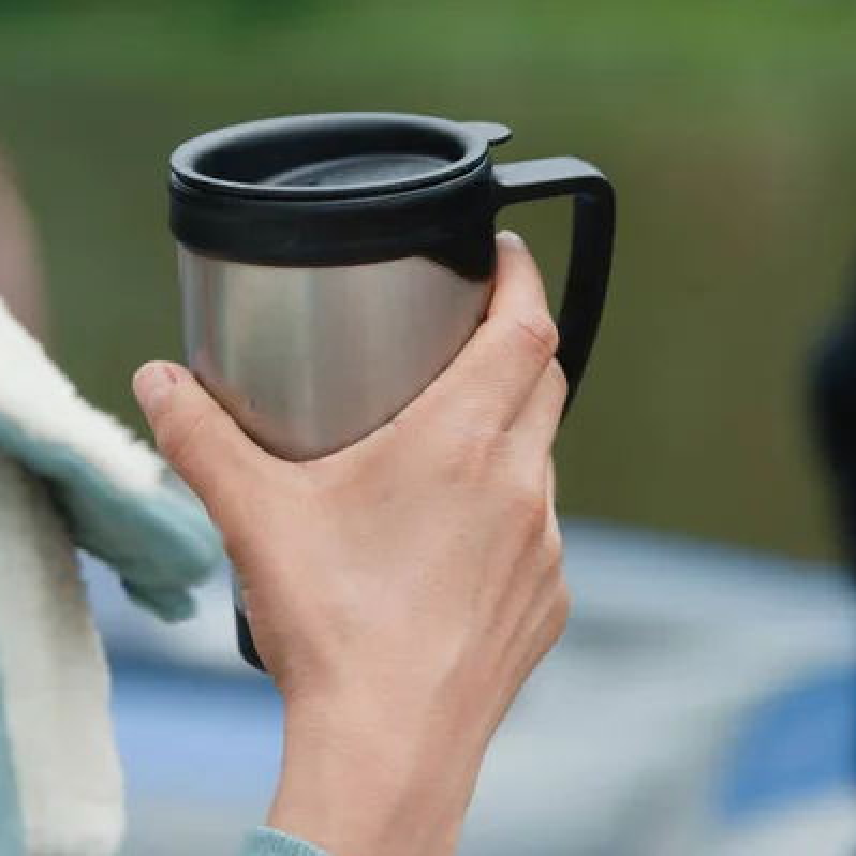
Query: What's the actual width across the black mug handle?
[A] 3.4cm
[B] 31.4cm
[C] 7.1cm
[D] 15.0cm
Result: [A] 3.4cm
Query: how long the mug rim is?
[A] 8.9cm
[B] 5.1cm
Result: [A] 8.9cm
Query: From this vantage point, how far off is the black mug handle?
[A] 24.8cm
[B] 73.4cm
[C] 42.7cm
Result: [B] 73.4cm
